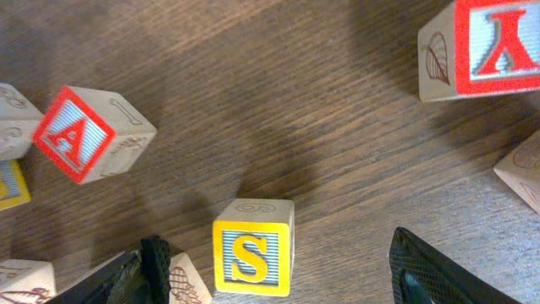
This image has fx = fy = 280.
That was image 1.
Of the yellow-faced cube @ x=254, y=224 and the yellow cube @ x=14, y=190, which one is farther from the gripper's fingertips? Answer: The yellow cube.
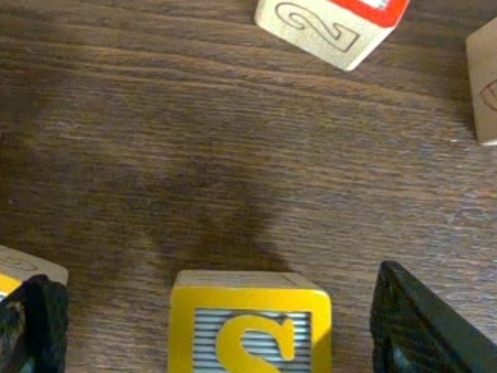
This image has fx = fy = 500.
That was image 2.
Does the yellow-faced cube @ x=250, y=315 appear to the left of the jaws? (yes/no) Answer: No.
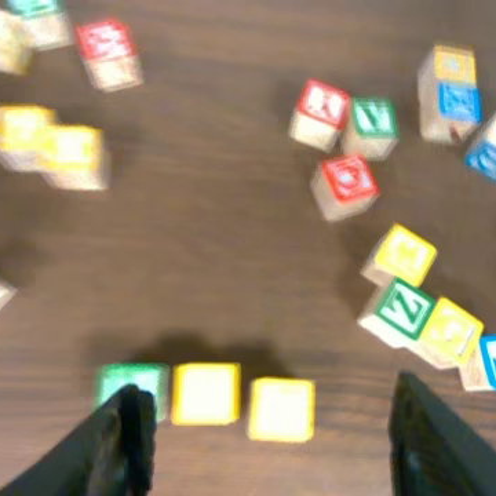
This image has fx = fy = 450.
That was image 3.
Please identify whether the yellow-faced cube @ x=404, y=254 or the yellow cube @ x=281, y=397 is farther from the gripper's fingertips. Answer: The yellow-faced cube.
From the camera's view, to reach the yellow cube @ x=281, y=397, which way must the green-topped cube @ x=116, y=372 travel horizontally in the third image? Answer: Right.
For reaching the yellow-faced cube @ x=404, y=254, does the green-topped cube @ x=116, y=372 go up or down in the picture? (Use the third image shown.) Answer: Up.
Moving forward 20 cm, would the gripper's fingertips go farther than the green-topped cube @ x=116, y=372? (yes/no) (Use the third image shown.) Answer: Yes.
